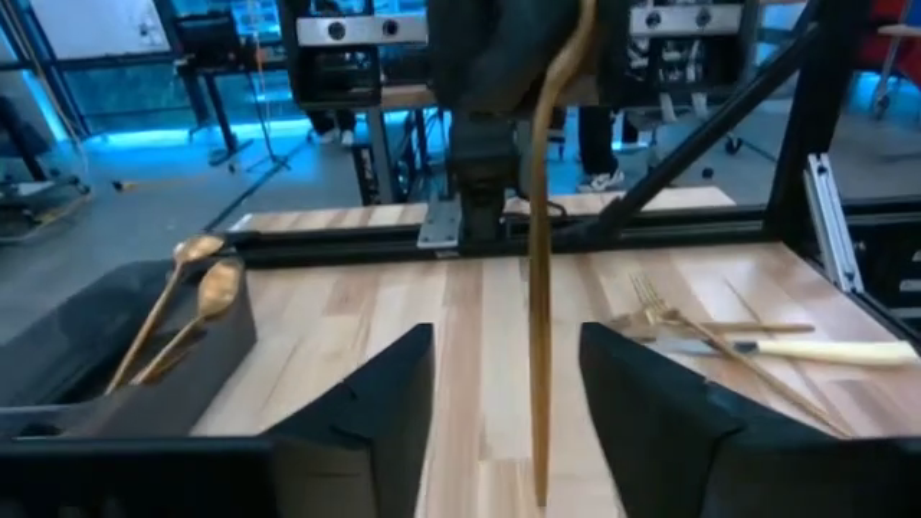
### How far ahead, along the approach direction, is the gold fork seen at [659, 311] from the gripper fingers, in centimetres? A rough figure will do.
32 cm

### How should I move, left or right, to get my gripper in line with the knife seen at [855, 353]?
right

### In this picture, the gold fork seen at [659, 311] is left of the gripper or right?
right

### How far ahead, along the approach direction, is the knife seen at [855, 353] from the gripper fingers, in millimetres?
232 mm

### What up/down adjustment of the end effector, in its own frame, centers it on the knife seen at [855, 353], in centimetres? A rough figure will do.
14 cm down

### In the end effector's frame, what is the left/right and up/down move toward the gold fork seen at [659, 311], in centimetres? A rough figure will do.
18 cm to the right, 14 cm down

